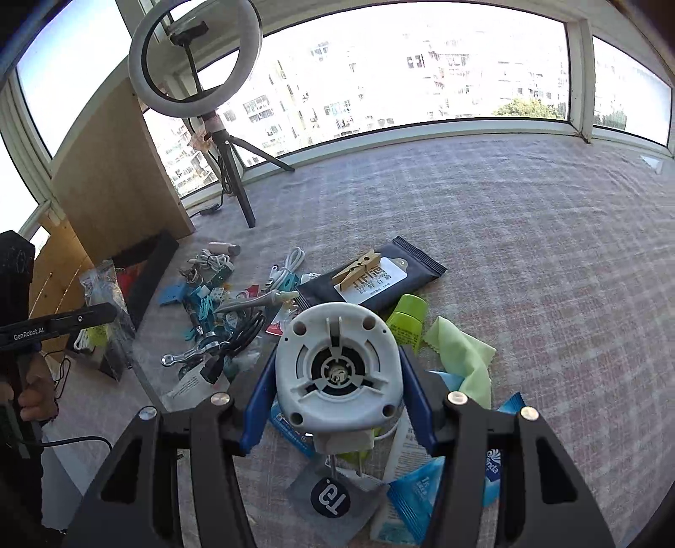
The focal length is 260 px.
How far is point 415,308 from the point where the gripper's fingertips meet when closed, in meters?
0.114

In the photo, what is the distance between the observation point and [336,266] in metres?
0.314

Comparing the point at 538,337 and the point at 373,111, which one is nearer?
the point at 538,337

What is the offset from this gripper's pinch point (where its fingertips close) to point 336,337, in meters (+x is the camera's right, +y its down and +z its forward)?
(-0.002, -0.014, -0.027)

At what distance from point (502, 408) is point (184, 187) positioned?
31.44 inches

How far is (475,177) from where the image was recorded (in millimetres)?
346

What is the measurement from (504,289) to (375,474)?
211mm

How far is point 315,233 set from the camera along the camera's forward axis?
0.365 m

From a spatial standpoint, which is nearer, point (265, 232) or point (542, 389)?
point (542, 389)

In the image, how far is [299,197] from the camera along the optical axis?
1.462 feet

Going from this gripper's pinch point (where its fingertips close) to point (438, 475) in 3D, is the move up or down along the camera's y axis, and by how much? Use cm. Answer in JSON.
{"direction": "down", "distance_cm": 9.6}

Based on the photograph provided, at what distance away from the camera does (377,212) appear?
355 millimetres

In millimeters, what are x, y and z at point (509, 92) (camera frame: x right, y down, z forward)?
(381, -420, 363)

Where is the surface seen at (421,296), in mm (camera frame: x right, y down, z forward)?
(84, 16, 253)

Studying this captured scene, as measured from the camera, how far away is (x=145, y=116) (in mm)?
405

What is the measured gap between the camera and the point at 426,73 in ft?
1.243

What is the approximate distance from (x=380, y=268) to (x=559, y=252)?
224 mm

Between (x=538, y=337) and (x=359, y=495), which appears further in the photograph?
(x=538, y=337)

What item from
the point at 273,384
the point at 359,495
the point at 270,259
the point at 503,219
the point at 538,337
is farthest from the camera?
the point at 270,259

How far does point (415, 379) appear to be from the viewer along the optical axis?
0.089 m

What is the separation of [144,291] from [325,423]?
484 millimetres

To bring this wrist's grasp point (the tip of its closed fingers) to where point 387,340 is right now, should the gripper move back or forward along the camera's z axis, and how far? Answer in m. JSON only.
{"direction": "back", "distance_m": 0.030}

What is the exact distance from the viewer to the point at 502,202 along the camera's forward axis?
11.70 inches

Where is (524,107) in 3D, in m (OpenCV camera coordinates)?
(0.431, -0.402, 0.379)

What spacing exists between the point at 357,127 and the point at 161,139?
0.494m

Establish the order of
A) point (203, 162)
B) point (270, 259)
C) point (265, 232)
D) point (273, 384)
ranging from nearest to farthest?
point (273, 384), point (270, 259), point (265, 232), point (203, 162)

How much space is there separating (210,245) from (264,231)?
0.101 metres
